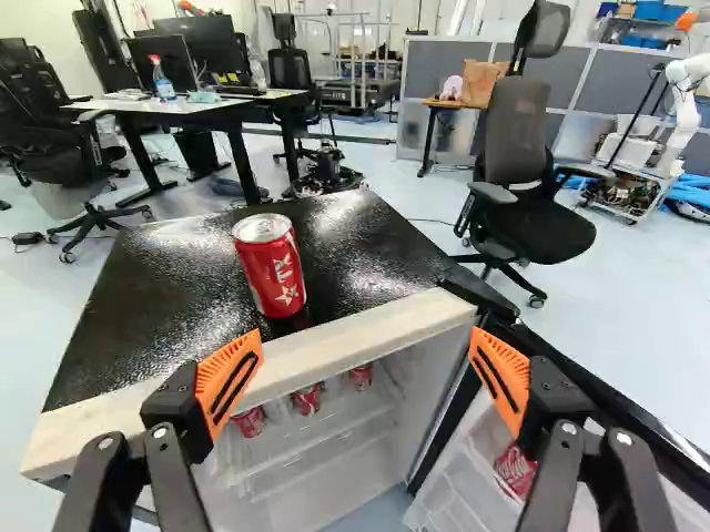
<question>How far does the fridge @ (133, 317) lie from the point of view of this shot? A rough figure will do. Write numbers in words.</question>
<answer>Twenty-nine centimetres.</answer>
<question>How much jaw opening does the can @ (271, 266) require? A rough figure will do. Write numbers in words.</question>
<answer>Six centimetres.</answer>
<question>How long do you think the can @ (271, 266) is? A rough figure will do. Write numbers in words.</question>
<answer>Eleven centimetres.</answer>
